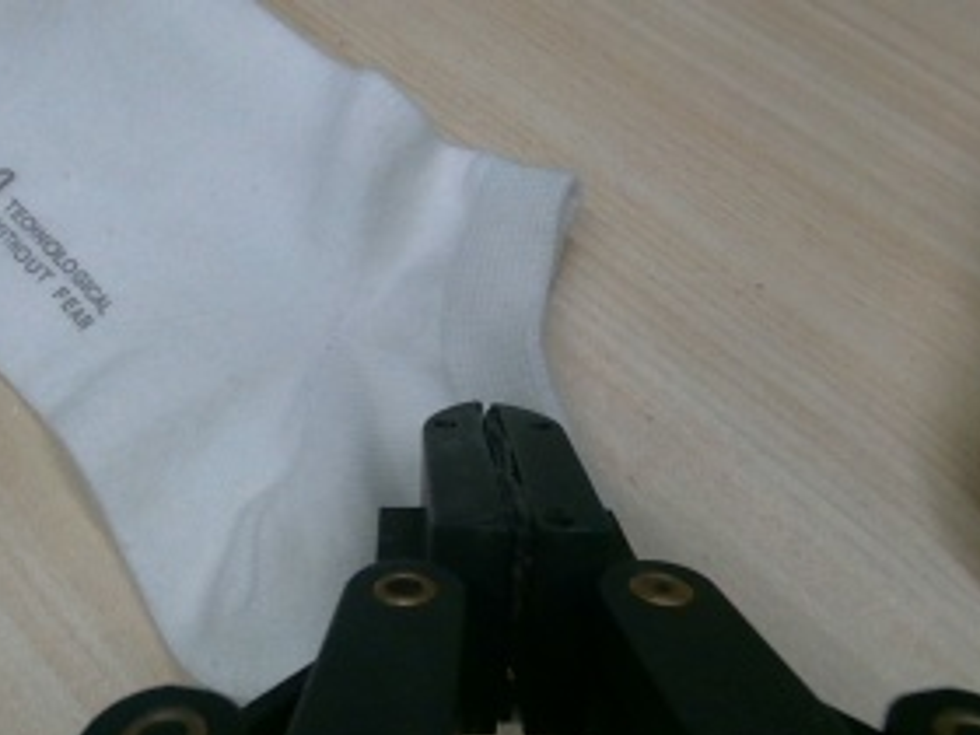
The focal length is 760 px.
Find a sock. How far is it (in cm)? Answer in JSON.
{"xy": [243, 271], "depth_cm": 12.9}
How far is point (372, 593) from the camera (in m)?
0.07
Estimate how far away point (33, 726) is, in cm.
10.7
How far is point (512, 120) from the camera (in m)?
0.14
